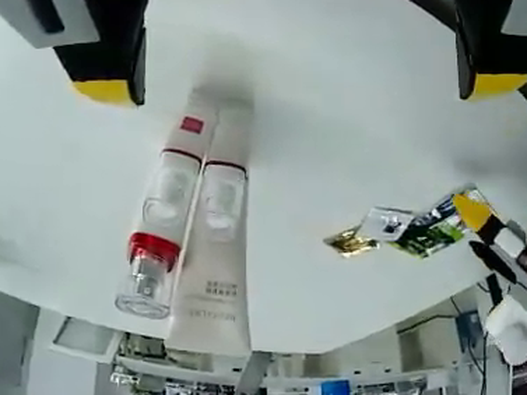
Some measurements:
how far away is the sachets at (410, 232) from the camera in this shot The sachets at (410, 232) sits about 38.0 centimetres away.
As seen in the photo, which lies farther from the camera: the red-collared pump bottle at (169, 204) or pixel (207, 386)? It's pixel (207, 386).
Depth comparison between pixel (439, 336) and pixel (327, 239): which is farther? pixel (439, 336)
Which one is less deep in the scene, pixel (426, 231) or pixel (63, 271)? That would be pixel (426, 231).
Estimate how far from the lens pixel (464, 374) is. It's 253.3 centimetres away.
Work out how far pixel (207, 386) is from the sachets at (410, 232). ~472.2 centimetres
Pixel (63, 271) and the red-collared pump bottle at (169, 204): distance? It comes to 58.0 centimetres.
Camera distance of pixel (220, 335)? 18.4 centimetres.
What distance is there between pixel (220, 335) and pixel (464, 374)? 401.7 centimetres or so.
